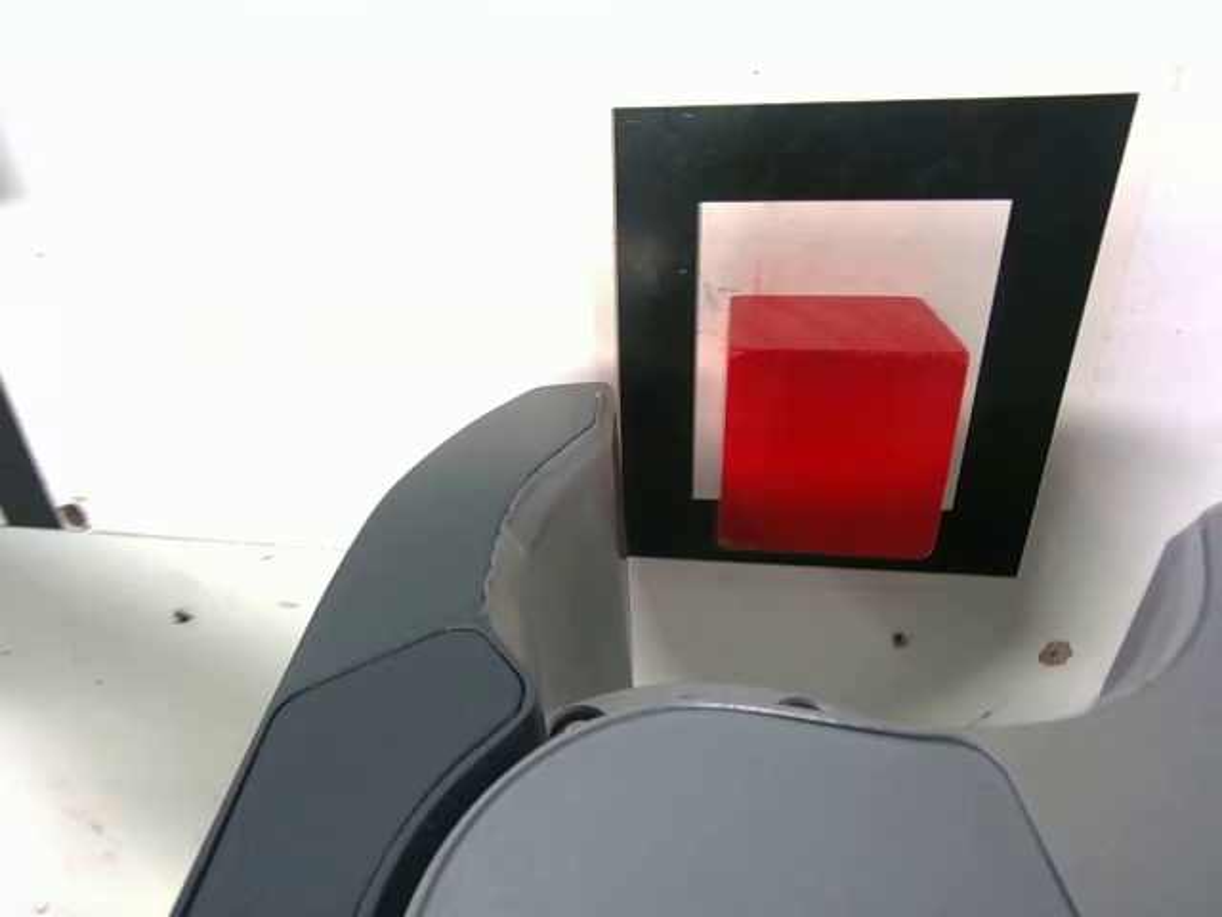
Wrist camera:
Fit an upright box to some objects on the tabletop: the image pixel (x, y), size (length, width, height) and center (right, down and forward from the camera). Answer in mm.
- red cube: [842, 411]; [44, 41, 36]; [44, -9, 153] mm

